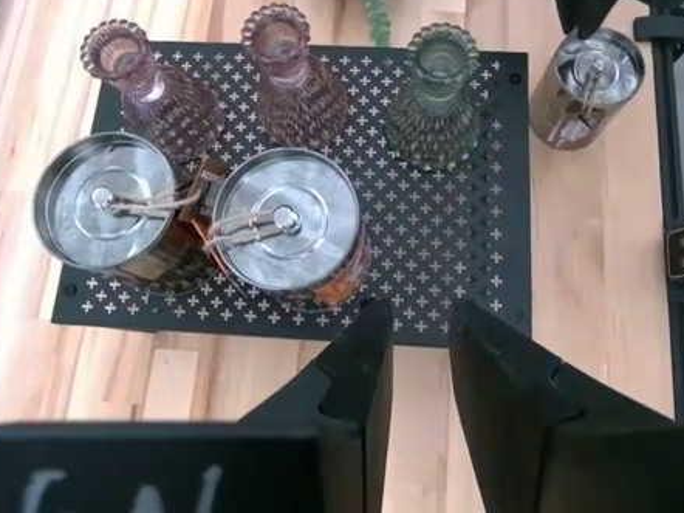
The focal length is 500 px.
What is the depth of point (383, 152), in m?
0.358
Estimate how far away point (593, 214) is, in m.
0.485
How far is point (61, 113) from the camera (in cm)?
52.7
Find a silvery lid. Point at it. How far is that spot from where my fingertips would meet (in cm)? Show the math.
Where the fingertips would meet: at (423, 326), depth ~ 11.0 cm
Silvery lid: at (110, 169), depth ~ 27.0 cm
Forward = object depth - fingertip depth = 27.0 - 11.0 = 16.0 cm
Right of the fingertips ~ -15.4 cm
Down from the fingertips ~ -5.6 cm
Distance = sqrt(forward**2 + right**2 + down**2) = sqrt(16.0**2 + (-15.4)**2 + (-5.6)**2) = 22.9 cm
